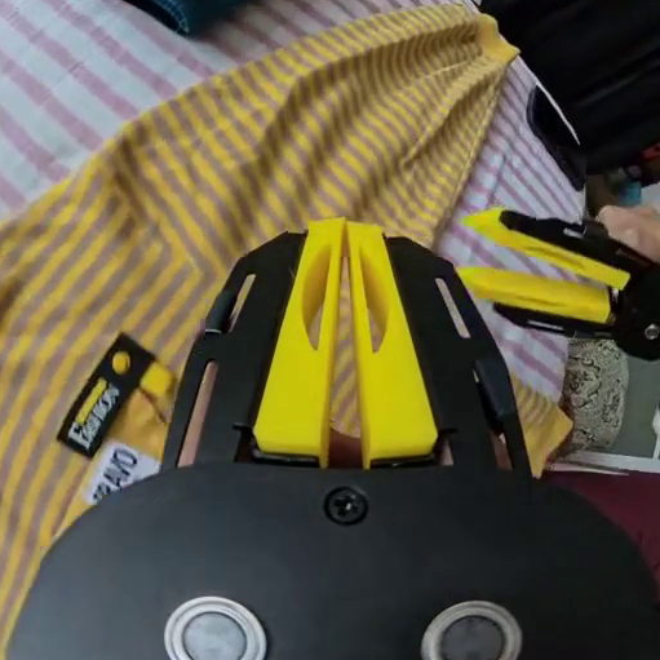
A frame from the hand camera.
Distance of pixel (233, 419) from the lens? (in centimeters) Leave out the unit. 7
Distance of pixel (38, 308) from the lens? (in centimeters) Leave out the unit. 16
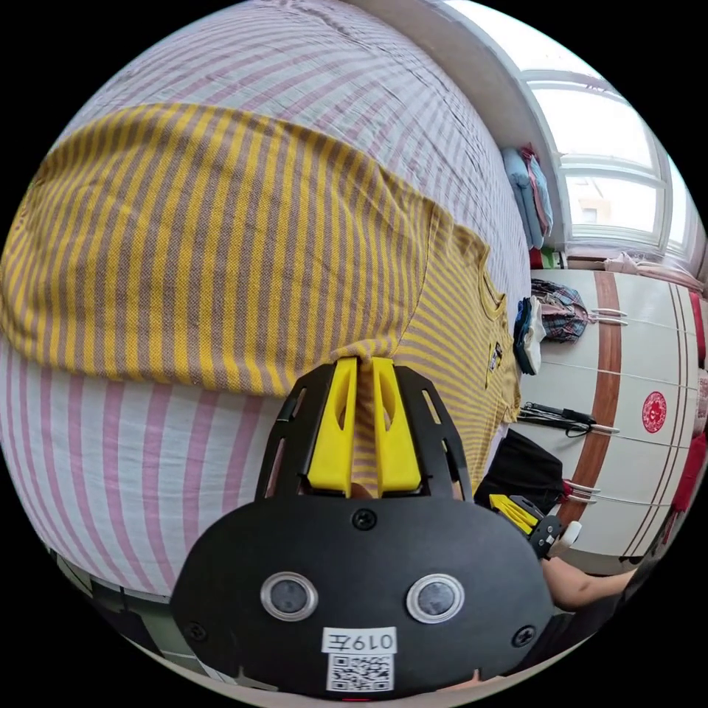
Distance of pixel (267, 405) from the lens? (in centimeters) Leave out the unit. 11
Distance of pixel (327, 333) from the lens? (in centimeters) Leave out the unit. 12
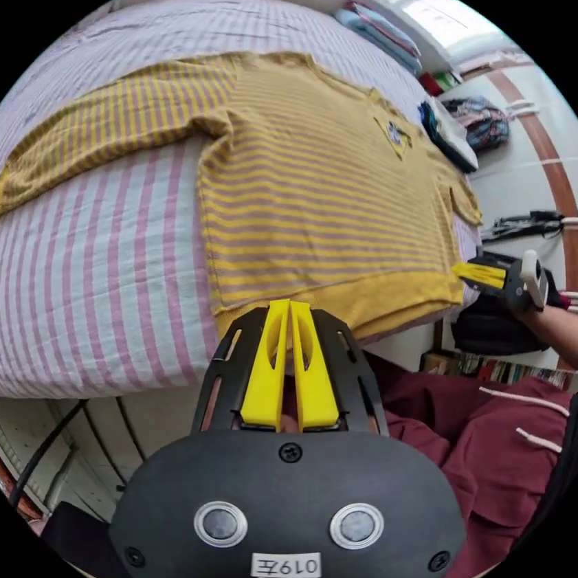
Distance of pixel (335, 385) from the lens? (in centimeters) Leave out the unit. 7
Distance of pixel (330, 297) from the lens? (in centimeters) Leave out the unit. 19
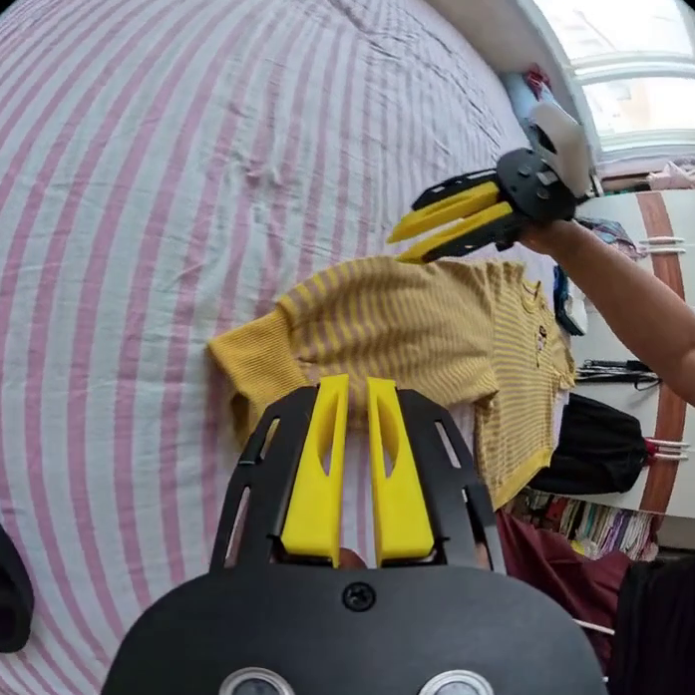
Distance of pixel (446, 249) from the lens? (in centimeters) Leave out the unit. 19
Distance of pixel (314, 248) from the lens? (in centimeters) Leave out the unit. 21
